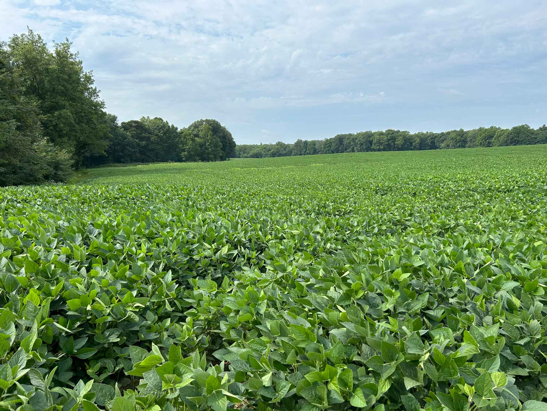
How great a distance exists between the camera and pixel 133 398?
143 centimetres

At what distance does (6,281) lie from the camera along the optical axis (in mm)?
2320

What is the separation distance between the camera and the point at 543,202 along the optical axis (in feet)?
27.0

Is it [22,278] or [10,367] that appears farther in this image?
[22,278]

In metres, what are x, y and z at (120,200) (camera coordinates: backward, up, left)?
(-8.14, 0.15, 4.28)

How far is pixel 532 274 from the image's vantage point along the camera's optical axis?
7.63ft

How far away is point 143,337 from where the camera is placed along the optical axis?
2.24 meters

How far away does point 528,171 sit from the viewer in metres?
18.8

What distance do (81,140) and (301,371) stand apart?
169 feet

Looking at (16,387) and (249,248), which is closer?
(16,387)

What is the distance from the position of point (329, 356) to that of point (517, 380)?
3.62 ft

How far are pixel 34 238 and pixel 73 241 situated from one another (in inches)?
19.4

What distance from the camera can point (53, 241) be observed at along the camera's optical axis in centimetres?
348

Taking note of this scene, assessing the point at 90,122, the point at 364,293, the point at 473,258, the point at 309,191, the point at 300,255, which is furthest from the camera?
the point at 90,122

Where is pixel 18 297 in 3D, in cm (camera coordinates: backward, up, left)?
(-208, -65, 182)

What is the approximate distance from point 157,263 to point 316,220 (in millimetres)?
2923

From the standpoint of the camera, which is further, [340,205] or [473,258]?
[340,205]

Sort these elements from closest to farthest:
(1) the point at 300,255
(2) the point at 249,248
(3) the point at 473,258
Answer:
1. (3) the point at 473,258
2. (1) the point at 300,255
3. (2) the point at 249,248

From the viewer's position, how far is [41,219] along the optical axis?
4539 millimetres

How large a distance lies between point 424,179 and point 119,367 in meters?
17.9

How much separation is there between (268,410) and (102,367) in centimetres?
156

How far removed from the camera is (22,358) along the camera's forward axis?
156cm

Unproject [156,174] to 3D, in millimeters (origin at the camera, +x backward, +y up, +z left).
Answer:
(-36156, 3863, 14572)
